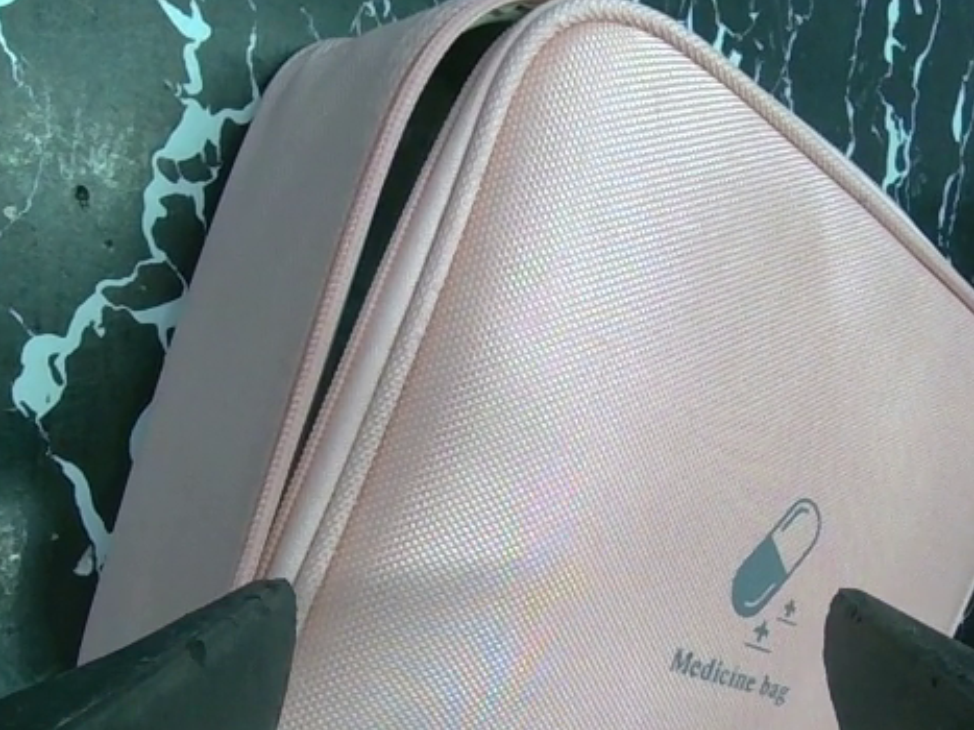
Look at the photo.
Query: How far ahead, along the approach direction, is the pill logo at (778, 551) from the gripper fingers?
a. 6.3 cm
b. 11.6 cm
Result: a
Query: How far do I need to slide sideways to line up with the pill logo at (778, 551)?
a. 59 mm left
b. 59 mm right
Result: b
